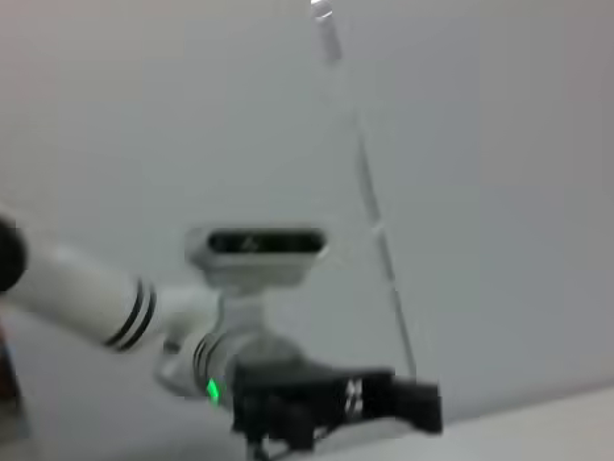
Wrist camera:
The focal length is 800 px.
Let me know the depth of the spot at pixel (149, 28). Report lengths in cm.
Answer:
It's about 82.0 cm away.
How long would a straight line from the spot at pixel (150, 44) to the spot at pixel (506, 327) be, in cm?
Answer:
~48.0 cm
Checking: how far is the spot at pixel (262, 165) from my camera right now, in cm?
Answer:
That's 84.1 cm.
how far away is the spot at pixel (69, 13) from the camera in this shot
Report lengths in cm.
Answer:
The spot at pixel (69, 13) sits about 81.7 cm away.
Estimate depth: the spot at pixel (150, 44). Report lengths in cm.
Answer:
Maybe 82.2 cm.
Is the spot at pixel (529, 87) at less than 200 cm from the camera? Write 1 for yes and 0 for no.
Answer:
1
